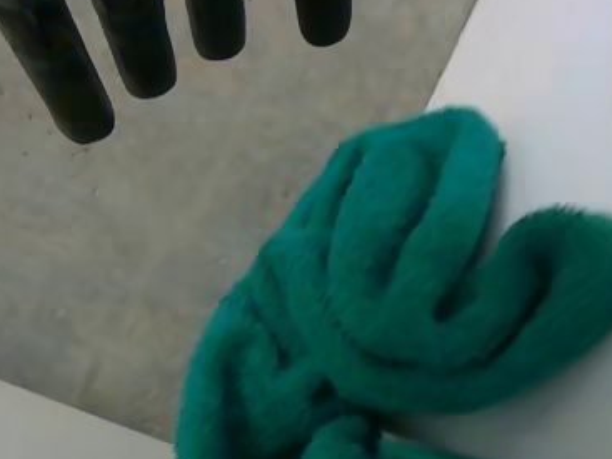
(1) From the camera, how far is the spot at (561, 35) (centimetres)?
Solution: 33.3 centimetres or so.
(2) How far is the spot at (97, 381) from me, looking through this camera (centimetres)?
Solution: Estimated at 46.4 centimetres.
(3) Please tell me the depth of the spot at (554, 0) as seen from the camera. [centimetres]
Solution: Roughly 36.5 centimetres.
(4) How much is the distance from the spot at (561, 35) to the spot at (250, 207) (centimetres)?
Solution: They're about 24.0 centimetres apart.
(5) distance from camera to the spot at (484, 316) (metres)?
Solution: Roughly 0.203 metres.
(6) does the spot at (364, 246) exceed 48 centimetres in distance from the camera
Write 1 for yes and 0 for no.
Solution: 0
